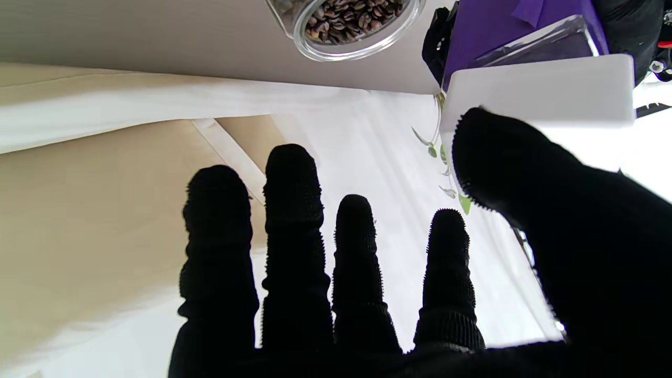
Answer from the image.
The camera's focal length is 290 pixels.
**distance from camera to the point at x=111, y=33? Report lengths in millimeters.**
approximately 308 millimeters

**What's the depth of the point at x=335, y=85 in this frame? Report lengths in millimeters.**
approximately 626 millimeters

**I want to know how far the point at x=12, y=296 is from the camera. Report lengths in millimeters.**
approximately 242 millimeters

**Depth to the point at x=497, y=310, please. Report lengths in millimeters.**
approximately 683 millimeters

**Measure how much further back the point at x=491, y=285 is relative to the point at x=142, y=257. Report lengths in millimeters.**
approximately 406 millimeters

